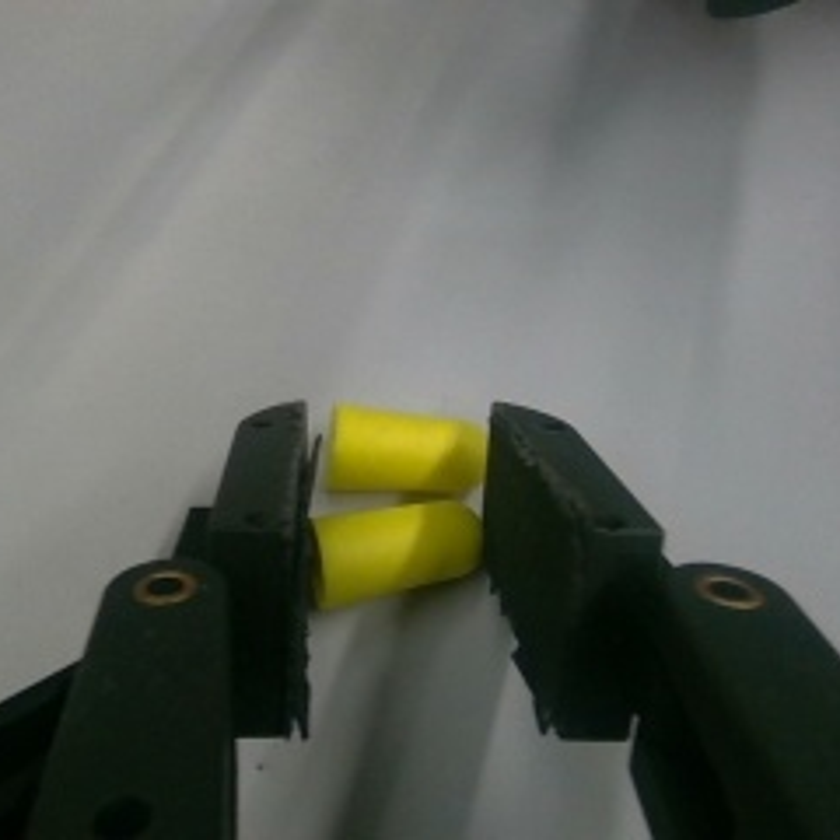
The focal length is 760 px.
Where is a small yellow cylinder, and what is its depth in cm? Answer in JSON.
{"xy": [390, 551], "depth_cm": 10.1}
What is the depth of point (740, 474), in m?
0.119
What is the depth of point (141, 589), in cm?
6.9
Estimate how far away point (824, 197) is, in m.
0.154
